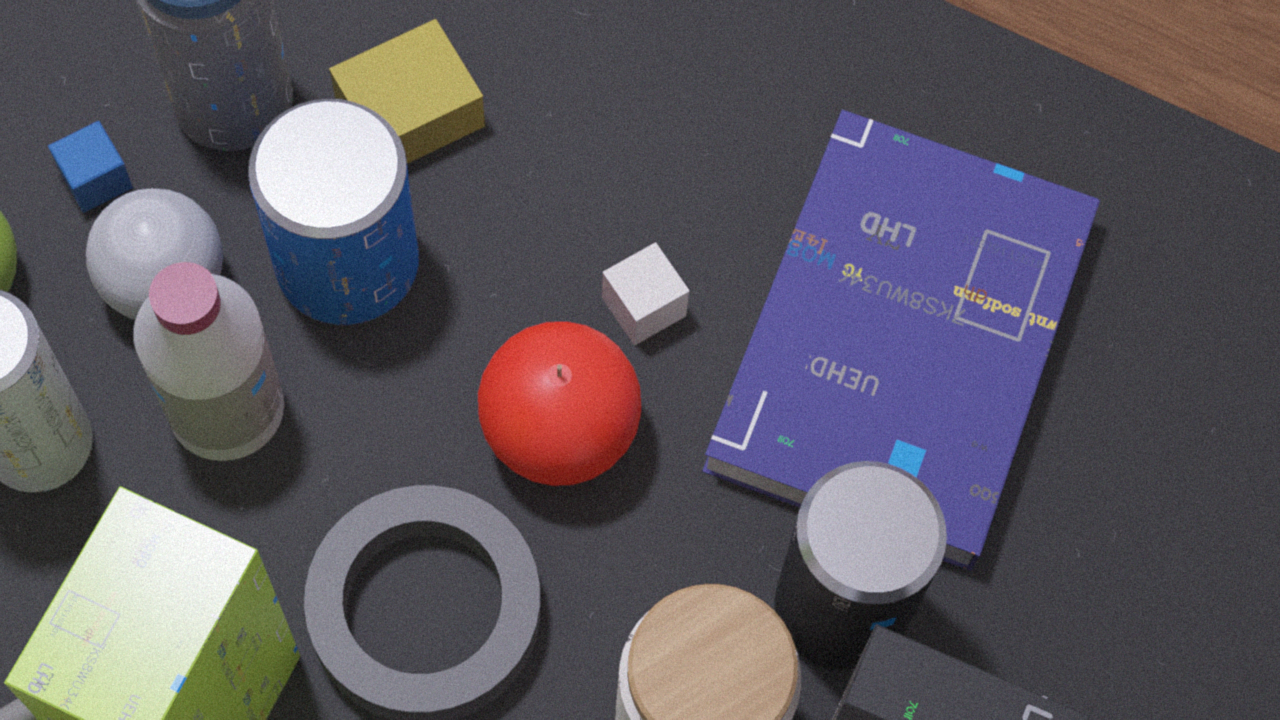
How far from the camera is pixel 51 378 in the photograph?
1029 millimetres

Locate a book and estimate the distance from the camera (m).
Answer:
(905, 326), 1.132 m

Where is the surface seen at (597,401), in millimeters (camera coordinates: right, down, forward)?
(-20, 20, 1065)

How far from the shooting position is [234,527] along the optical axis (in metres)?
1.11

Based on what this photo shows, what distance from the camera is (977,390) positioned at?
1.12 m

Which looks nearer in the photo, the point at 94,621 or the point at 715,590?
the point at 94,621

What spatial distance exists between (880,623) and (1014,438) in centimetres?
14.9

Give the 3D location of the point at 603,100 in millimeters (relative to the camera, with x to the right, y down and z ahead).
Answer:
(-20, -139, 1205)

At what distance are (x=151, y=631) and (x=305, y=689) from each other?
174 millimetres

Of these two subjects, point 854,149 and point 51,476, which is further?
point 854,149

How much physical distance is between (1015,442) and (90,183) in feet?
1.59

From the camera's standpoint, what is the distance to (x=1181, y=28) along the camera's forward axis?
215.5 centimetres

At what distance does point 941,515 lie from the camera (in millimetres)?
995

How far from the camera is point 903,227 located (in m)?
1.15

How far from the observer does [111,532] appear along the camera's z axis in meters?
0.93

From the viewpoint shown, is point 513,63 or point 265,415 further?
point 513,63

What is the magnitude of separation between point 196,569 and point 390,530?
175mm

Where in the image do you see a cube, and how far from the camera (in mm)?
[645,293], 1128 mm

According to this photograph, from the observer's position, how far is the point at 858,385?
44.05 inches
